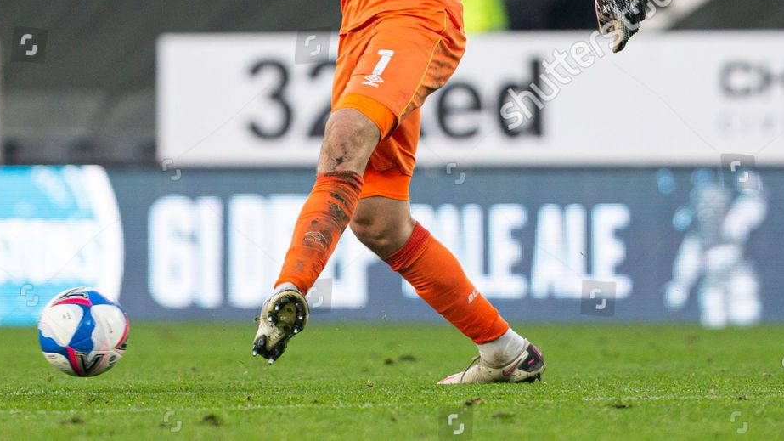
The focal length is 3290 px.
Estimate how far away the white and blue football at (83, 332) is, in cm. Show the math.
Opposite edges: (37, 332), (129, 332)
Physical span ~ 29.2 cm
Apparent span = 129 - 37 = 92 px
Depth = focal length * physical span / apparent span = 3290 * 29.2 / 92 = 1044.2 cm
